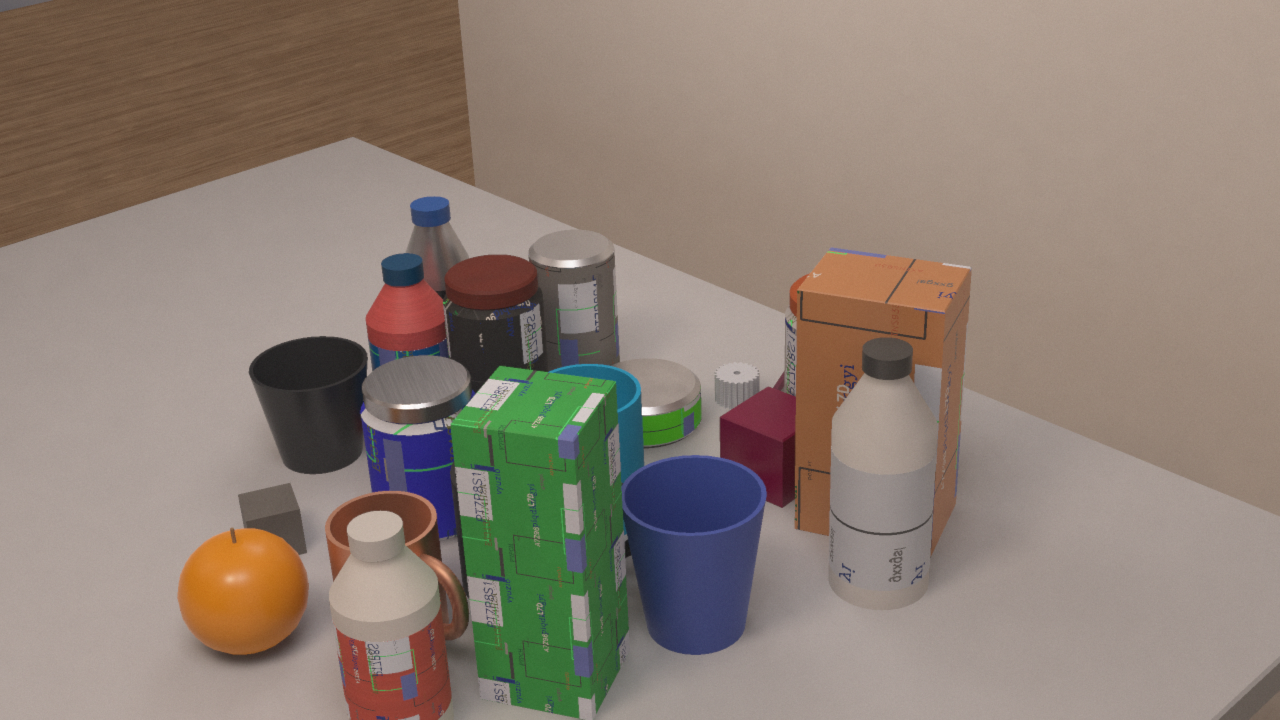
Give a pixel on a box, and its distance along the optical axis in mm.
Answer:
[544,538], 861 mm

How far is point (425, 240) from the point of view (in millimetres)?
1210

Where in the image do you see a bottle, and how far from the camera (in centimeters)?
[389, 627], 85.3 centimeters

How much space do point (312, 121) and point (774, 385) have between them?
3.11 meters

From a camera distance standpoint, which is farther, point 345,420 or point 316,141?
point 316,141

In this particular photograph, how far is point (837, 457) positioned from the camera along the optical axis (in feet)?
3.17

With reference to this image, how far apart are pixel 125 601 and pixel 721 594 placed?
0.40 meters

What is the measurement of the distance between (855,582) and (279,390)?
42.7cm

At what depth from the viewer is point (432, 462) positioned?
104.5 centimetres

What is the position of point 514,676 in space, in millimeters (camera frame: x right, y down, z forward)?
(-73, 183, 916)

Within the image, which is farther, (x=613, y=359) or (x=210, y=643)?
(x=613, y=359)

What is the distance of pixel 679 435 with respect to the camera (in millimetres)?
1178

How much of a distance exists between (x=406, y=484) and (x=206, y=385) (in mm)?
317

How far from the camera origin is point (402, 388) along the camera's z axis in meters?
1.05

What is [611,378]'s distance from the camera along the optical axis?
3.578 ft

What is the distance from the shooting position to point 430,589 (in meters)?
0.87

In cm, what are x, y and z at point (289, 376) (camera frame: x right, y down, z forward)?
(-26.4, 1.2, 119.0)

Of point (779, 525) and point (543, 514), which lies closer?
point (543, 514)

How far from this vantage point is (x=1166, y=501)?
1090 millimetres
